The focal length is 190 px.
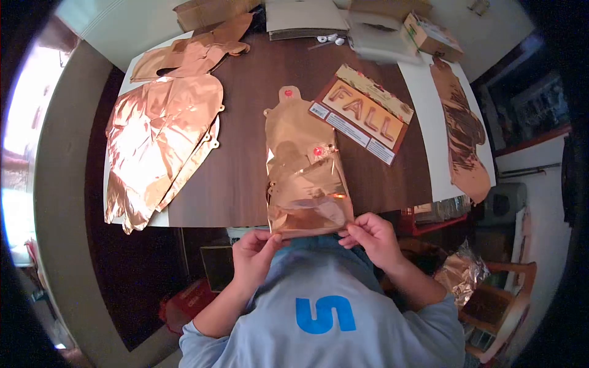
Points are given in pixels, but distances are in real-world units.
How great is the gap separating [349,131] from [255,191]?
8.18 inches

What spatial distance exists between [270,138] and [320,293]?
277mm

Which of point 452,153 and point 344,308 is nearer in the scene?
point 344,308

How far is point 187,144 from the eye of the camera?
34.1 cm

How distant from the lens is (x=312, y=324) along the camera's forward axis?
0.188 meters

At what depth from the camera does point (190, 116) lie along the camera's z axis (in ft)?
1.140

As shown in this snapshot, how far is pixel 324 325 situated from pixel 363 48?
21.99 inches

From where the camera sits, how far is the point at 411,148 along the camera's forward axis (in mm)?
331

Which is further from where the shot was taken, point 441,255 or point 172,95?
point 441,255

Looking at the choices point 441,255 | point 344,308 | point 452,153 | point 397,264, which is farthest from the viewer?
point 441,255

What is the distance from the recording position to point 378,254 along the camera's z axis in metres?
0.271

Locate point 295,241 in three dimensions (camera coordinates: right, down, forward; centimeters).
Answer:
(1.4, 15.6, 44.6)

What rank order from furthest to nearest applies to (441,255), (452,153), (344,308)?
1. (441,255)
2. (452,153)
3. (344,308)

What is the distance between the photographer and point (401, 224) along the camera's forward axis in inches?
25.33

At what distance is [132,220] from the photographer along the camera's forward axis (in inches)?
12.60

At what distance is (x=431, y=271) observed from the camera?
1.928ft

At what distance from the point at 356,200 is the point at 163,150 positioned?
1.344ft

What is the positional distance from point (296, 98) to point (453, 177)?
0.409 metres

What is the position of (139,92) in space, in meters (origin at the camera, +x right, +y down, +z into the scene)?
(-0.432, -0.246, 0.369)

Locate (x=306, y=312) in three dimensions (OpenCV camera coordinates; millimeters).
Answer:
(22, 183, 209)

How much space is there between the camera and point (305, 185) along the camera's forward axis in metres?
0.315

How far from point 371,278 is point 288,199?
0.197m
